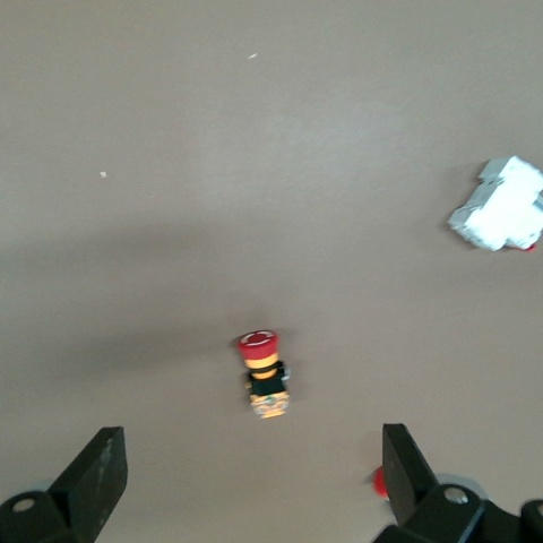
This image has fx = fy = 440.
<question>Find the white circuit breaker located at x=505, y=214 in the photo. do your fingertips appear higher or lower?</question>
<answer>Lower.</answer>
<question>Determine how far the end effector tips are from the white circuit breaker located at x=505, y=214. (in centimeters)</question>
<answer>33.0 cm.</answer>
